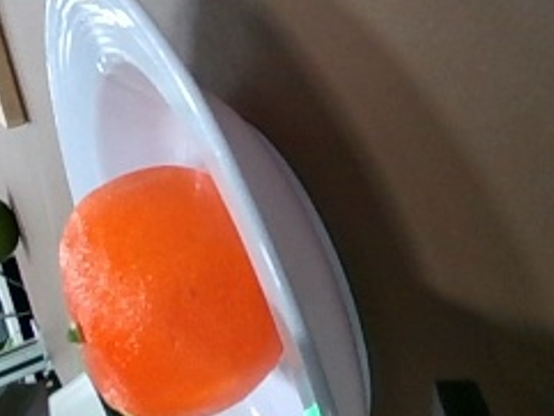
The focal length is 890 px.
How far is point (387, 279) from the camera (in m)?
0.209
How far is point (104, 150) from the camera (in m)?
0.317
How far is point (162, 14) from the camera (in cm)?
30.7
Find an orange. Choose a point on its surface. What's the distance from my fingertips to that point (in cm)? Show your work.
Where the fingertips would meet: at (241, 412), depth ≈ 16.4 cm
Orange: at (164, 293), depth ≈ 22.8 cm
Forward = object depth - fingertip depth = 22.8 - 16.4 = 6.4 cm
Right of the fingertips ≈ -2.4 cm
Down from the fingertips ≈ -0.7 cm
Distance = √(forward² + right² + down²) = √(6.4² + (-2.4)² + (-0.7)²) = 6.9 cm
